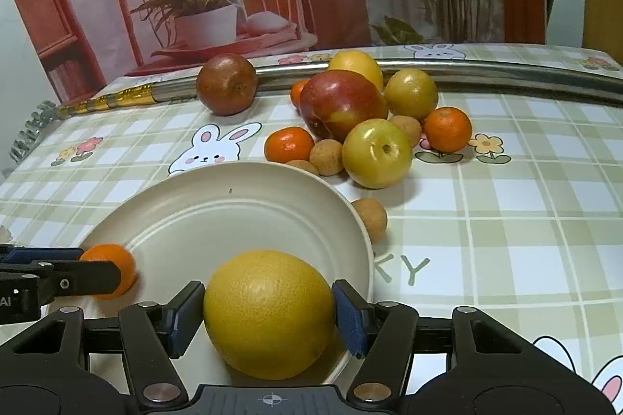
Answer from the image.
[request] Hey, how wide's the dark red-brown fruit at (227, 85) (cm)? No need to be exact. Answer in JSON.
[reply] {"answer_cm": 7}
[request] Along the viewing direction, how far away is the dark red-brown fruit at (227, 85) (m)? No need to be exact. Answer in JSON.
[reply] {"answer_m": 0.35}
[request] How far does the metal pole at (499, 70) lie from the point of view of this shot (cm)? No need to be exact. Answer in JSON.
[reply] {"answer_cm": 29}
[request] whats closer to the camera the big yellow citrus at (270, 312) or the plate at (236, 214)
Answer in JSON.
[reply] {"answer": "big yellow citrus"}
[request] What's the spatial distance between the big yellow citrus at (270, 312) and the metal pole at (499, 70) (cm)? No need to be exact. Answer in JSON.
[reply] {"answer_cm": 34}
